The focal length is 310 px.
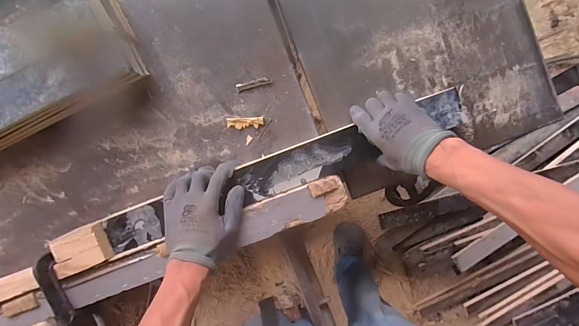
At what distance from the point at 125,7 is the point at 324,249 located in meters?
1.18

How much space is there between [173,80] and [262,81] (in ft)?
0.51

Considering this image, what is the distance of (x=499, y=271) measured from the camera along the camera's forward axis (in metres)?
1.27

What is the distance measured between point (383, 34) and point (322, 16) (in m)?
0.11

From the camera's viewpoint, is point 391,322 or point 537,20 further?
point 537,20

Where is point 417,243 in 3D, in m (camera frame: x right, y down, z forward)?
(0.532, 0.329, 1.321)

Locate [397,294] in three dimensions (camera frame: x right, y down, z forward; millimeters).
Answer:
(474, 576, 1410)

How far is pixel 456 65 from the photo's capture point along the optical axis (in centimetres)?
53.0

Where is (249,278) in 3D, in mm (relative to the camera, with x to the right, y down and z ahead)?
(-84, 239, 665)

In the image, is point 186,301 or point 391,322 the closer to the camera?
point 186,301

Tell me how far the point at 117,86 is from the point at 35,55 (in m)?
0.12

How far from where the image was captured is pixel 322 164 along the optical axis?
20.01 inches

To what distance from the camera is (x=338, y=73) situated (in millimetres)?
532

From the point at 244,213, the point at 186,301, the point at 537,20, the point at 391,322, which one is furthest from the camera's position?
the point at 537,20

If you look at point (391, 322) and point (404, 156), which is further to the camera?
point (391, 322)

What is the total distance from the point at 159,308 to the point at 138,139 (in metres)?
0.29

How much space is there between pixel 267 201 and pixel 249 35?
279 mm

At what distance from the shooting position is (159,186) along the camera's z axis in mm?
567

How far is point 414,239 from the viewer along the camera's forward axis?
131.3 cm

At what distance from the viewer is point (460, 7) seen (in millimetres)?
526

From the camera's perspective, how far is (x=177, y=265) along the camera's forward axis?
1.496 feet

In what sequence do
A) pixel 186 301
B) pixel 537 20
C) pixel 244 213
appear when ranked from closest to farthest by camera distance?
pixel 186 301 < pixel 244 213 < pixel 537 20

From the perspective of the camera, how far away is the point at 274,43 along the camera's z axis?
1.708ft
